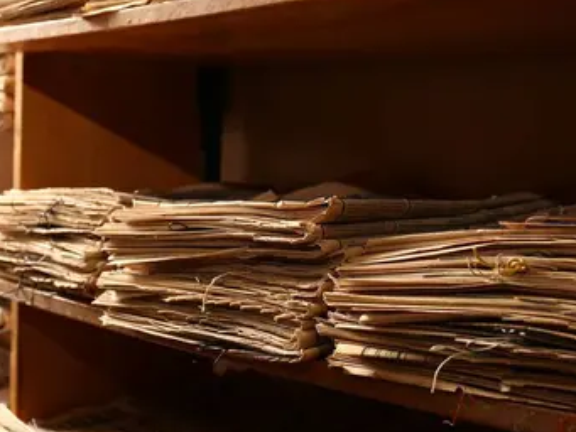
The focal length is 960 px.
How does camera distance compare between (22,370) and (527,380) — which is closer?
(527,380)

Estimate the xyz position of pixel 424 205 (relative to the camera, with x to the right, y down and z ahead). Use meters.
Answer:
(0.18, -0.01, 1.24)

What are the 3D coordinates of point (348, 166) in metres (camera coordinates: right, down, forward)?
(0.11, -0.09, 1.80)

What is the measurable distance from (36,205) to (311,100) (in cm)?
57

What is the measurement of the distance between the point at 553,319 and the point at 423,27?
53 cm

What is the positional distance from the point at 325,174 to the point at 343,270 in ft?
2.51

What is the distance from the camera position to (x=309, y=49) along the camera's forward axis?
63.0 inches

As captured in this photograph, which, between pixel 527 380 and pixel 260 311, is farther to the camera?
pixel 260 311

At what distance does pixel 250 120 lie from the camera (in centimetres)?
199

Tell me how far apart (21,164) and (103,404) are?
49 centimetres

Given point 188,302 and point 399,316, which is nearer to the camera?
point 399,316

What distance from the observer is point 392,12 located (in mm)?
1198

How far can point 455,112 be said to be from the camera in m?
1.62

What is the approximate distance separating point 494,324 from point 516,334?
0.08 ft

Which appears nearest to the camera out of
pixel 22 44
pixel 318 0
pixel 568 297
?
pixel 568 297

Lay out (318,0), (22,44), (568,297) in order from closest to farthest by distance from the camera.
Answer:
(568,297) → (318,0) → (22,44)

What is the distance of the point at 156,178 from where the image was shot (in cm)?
192

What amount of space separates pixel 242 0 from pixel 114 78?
2.38ft

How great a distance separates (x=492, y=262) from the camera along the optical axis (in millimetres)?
956

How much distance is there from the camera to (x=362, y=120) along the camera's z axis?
1.77 meters

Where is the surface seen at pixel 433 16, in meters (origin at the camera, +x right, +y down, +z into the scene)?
(0.18, -0.25, 1.20)

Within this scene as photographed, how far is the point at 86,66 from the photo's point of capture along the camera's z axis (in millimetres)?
1797

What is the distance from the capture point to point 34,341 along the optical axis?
1755mm
